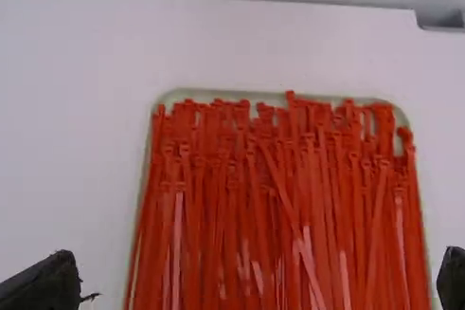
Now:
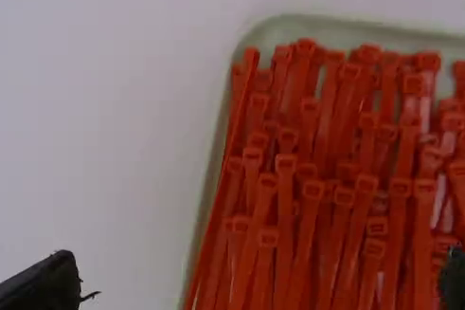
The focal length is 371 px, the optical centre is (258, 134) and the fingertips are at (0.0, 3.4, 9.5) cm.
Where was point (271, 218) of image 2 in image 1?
[180, 178]
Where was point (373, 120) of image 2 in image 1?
[223, 130]
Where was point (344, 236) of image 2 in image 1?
[217, 182]
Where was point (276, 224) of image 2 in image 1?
[183, 180]
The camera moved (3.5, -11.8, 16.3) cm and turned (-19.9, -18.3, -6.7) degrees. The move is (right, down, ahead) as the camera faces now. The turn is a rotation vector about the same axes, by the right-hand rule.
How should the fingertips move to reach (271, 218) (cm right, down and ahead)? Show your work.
In image 1: (180, 178)
Lens distortion: small
Without the rotation = (180, 178) rotated by (19.9, 18.3, 6.7) degrees = (303, 44)
Shift in y = 44 − 218 = -174 px
Pixels from centre = 44 − 134 = -90 px
Depth = (focal length × move down − pixels from centre × move ahead) / shift = (371 × (-11.8) − (-90) × 16.3) / (-174) = (-4377.8 − (-1467)) / (-174) = -2910.8 / (-174) = 16.7 cm
Right of the camera = (x − centre x) × depth / focal length = (271 − 258) × 16.7 / 371 = 0.6 cm
Down from the camera = (y − centre y) × depth / focal length = (218 − 134) × 16.7 / 371 = 3.8 cm
From the fingertips = (right, down, depth) − fingertips = (0.6, 3.8, 16.7) − (0.0, 3.4, 9.5) = (0.6, 0.4, 7.2) cm
Would closing now pinch that exact spot? no
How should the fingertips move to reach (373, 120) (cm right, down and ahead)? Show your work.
In image 1: (223, 130)
Lens distortion: small
Without the rotation = (223, 130) rotated by (19.9, 18.3, 6.7) degrees = (355, -5)
Shift in y = -5 − 120 = -125 px
Pixels from centre = -5 − 134 = -139 px
Depth = (focal length × move down − pixels from centre × move ahead) / shift = (371 × (-11.8) − (-139) × 16.3) / (-125) = (-4377.8 − (-2265.7)) / (-125) = -2112.1 / (-125) = 16.9 cm
Right of the camera = (x − centre x) × depth / focal length = (373 − 258) × 16.9 / 371 = 5.2 cm
Down from the camera = (y − centre y) × depth / focal length = (120 − 134) × 16.9 / 371 = -0.6 cm
From the fingertips = (right, down, depth) − fingertips = (5.2, -0.6, 16.9) − (0.0, 3.4, 9.5) = (5.2, -4.0, 7.4) cm
Would closing now pinch that exact spot? no
